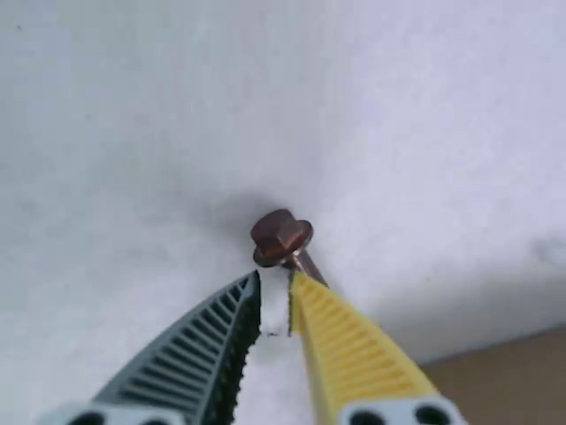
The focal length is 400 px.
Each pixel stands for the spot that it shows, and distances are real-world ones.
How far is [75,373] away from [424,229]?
0.438ft

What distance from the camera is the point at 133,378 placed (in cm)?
8.1

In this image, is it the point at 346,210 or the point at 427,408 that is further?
the point at 346,210

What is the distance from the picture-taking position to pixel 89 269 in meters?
0.132

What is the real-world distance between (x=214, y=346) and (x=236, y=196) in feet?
0.175

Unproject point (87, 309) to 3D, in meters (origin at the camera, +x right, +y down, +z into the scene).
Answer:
(-0.066, 0.032, 0.135)

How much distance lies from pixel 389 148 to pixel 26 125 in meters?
0.113

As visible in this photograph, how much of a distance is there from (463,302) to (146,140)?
5.06 inches

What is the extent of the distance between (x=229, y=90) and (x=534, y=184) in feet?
0.368

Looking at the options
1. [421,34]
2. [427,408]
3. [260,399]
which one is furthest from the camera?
[260,399]

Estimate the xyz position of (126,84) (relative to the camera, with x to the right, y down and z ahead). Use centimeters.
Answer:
(-4.7, -3.8, 11.9)

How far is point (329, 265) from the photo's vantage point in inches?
5.62

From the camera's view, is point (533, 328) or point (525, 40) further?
point (533, 328)

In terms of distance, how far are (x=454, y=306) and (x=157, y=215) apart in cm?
11.4

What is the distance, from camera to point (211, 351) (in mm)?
92

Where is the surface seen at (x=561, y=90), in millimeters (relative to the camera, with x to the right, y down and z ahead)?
(94, -42, 135)

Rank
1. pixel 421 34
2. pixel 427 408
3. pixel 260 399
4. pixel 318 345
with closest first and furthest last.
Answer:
pixel 427 408
pixel 318 345
pixel 421 34
pixel 260 399

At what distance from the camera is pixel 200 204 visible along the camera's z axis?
131 millimetres

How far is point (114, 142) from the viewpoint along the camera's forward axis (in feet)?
0.402

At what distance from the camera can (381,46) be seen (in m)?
0.125

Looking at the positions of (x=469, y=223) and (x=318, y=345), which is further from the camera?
(x=469, y=223)

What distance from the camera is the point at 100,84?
0.387 feet

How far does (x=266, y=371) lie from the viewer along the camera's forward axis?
0.151 m
